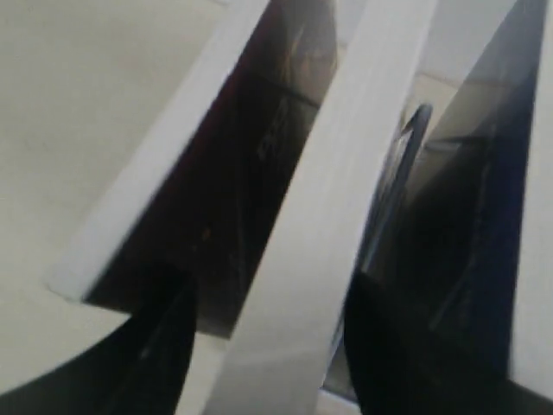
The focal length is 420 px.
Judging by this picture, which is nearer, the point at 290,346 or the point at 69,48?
the point at 290,346

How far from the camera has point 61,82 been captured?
14.62 inches

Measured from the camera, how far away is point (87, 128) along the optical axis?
352 millimetres

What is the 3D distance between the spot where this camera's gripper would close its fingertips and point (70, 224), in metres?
0.251

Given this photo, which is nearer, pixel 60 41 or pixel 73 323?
pixel 73 323

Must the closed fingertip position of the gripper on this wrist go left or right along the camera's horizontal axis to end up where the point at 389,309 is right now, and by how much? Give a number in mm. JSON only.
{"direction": "right", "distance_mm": 26}

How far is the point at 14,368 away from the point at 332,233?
0.296 meters

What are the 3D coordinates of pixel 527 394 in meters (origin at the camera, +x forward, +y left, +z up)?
(0.065, -0.038, -0.031)

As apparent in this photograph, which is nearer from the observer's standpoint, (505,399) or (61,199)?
(505,399)

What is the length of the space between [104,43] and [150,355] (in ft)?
1.211

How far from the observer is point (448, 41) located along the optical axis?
30.6 cm

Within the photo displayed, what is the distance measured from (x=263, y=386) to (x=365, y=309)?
0.126ft

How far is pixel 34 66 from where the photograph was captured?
0.380 metres

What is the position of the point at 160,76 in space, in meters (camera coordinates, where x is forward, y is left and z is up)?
(0.367, 0.099, 0.097)

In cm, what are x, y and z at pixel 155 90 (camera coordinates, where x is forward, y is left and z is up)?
(36.2, 10.2, 8.4)

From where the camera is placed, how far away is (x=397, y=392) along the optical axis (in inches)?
3.13

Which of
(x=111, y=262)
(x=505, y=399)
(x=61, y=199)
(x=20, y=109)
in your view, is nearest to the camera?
(x=505, y=399)

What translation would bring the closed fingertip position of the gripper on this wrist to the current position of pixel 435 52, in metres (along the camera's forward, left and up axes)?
(0.201, -0.121, 0.135)

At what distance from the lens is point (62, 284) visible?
0.087 meters

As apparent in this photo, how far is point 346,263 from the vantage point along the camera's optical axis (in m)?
0.077

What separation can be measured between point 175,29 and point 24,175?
17.8 centimetres

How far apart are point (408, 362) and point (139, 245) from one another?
0.058 meters

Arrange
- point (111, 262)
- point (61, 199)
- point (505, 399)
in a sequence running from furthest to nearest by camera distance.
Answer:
point (61, 199) → point (111, 262) → point (505, 399)

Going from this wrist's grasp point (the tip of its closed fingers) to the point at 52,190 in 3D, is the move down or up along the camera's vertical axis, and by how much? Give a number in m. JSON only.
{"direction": "up", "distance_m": 0.031}

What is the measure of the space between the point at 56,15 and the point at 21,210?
195 mm

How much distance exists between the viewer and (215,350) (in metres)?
0.278

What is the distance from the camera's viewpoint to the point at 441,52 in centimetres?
31.9
